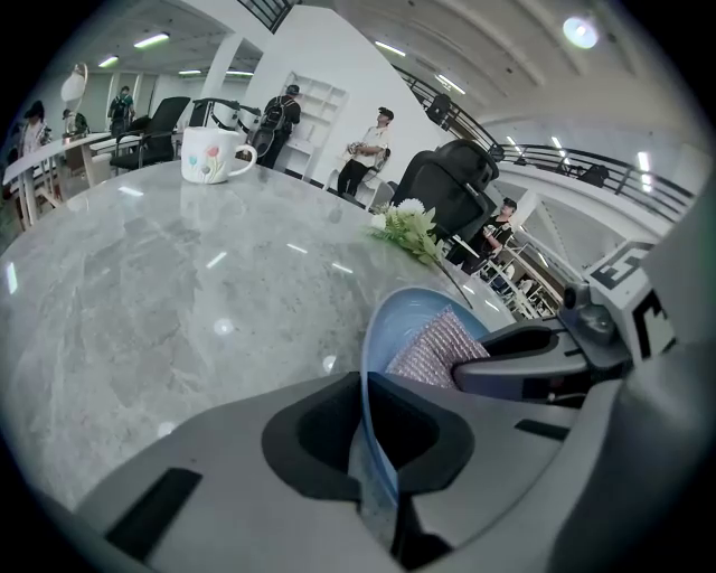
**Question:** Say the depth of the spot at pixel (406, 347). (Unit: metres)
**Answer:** 0.144

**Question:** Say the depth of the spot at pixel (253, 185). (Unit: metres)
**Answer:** 0.268

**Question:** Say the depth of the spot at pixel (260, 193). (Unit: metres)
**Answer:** 0.257

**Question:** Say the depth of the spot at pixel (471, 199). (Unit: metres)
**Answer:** 0.644

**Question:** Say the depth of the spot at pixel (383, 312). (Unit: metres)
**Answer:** 0.148

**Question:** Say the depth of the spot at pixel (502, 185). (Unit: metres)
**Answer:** 2.911

